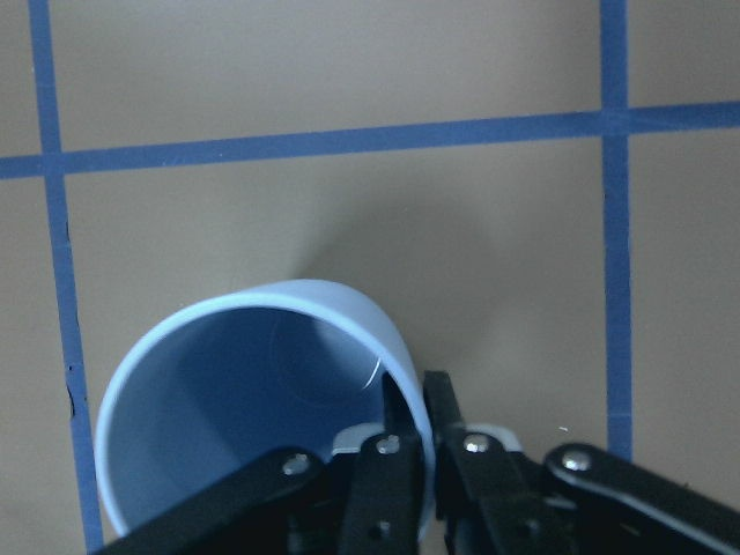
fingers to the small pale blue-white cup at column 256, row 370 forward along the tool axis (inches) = 2
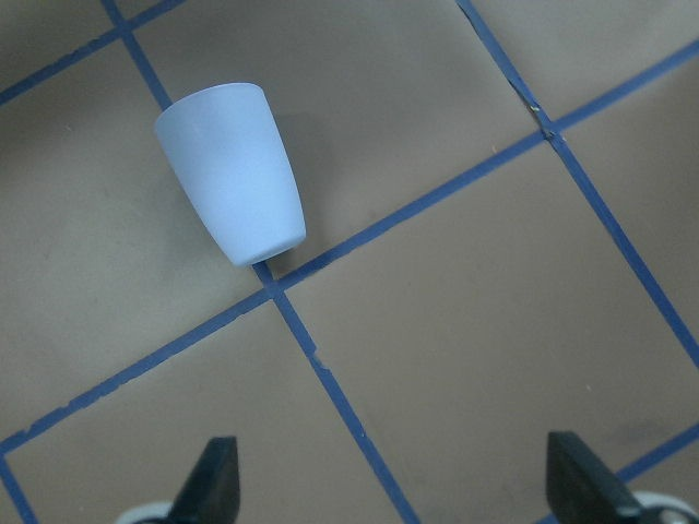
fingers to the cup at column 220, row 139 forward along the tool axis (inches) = 7
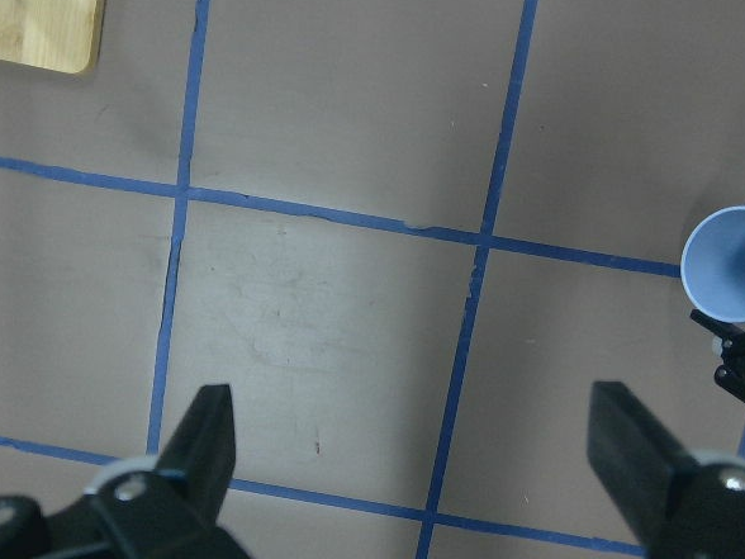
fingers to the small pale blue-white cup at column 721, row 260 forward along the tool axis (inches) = 12
